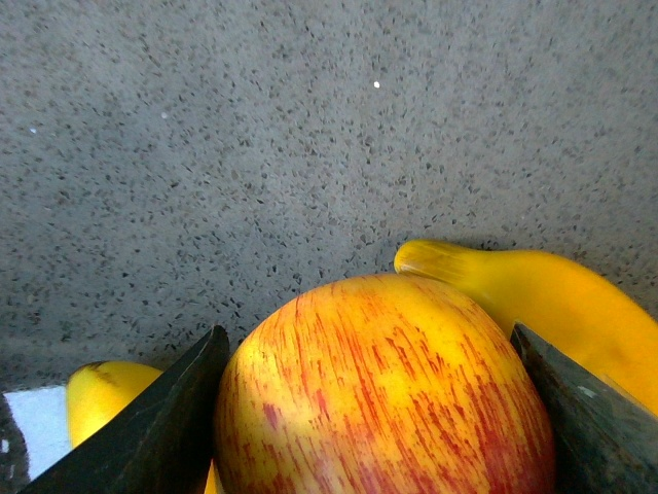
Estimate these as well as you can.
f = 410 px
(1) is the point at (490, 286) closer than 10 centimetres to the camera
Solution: No
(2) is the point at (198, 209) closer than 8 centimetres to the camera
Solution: No
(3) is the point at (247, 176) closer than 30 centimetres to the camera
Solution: Yes
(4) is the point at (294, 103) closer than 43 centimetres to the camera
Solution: Yes
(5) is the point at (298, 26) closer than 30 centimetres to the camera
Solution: Yes
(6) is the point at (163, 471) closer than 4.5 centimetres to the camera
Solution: No
